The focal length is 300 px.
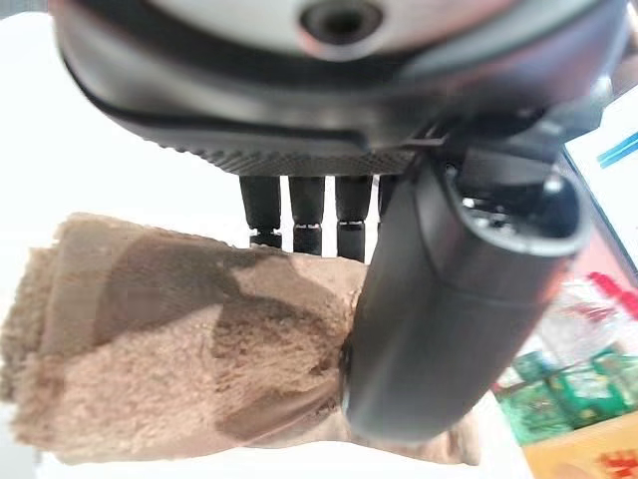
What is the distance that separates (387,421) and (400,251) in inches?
2.24

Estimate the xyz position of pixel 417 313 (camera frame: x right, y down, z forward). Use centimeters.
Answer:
(2.0, 1.5, 7.1)

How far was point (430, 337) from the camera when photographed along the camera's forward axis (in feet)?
0.237

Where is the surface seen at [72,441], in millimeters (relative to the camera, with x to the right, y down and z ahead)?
(-74, 54, 85)

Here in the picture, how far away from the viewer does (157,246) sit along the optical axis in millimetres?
108

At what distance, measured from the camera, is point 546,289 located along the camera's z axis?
0.063m

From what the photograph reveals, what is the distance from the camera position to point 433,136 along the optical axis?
0.061 meters

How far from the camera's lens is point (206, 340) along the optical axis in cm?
10.0

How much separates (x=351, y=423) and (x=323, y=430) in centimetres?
1.2

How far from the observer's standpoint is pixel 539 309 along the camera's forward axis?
2.61 inches

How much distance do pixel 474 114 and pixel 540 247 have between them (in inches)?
1.09

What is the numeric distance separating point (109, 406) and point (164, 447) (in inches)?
0.82

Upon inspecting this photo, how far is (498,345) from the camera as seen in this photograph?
7.1 cm

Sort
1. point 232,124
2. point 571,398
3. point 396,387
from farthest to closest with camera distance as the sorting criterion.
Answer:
point 571,398 > point 396,387 > point 232,124

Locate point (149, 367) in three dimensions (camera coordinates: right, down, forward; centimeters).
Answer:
(-5.8, 3.6, 9.5)

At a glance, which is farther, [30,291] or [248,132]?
[30,291]

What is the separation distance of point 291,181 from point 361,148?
6.5 cm

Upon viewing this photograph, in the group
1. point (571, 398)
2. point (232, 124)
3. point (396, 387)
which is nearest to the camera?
point (232, 124)

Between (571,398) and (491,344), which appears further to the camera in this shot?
(571,398)

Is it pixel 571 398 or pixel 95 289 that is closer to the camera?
pixel 95 289

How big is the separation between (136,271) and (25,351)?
0.121 ft

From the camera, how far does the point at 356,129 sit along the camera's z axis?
0.059 metres

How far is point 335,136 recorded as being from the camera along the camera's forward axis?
6.1 cm
